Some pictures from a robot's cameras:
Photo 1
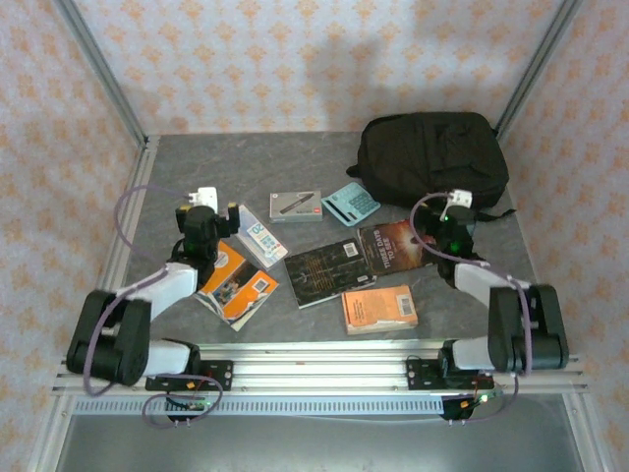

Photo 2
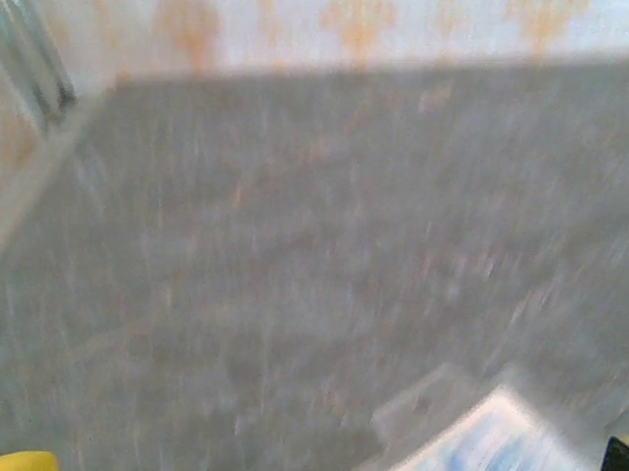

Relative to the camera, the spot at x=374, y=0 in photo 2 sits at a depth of 42.8 cm.
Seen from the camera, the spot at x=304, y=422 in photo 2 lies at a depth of 23.9 cm.
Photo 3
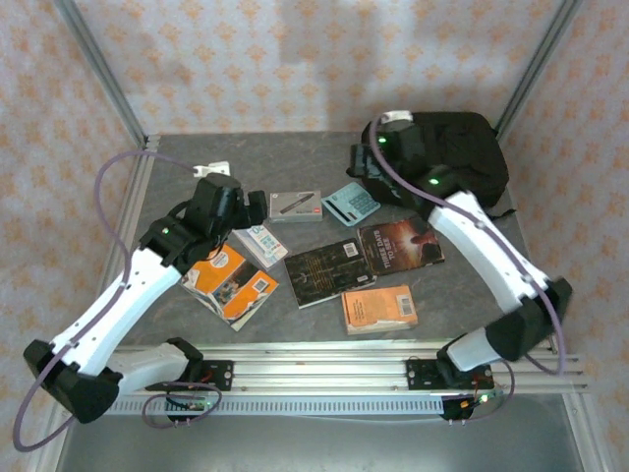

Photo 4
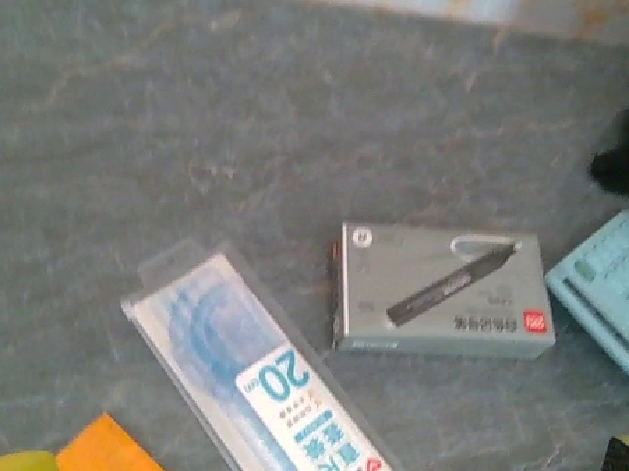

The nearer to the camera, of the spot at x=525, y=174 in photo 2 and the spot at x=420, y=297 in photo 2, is the spot at x=420, y=297 in photo 2.
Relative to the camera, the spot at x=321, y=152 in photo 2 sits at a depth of 37.8 cm.
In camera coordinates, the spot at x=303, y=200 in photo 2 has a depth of 34.5 cm.
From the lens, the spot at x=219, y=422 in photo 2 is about 24.3 cm away.
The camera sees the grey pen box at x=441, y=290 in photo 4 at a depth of 37.2 cm.
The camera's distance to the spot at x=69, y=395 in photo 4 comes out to 34.3 cm.
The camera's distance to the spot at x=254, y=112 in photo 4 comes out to 47.3 cm.
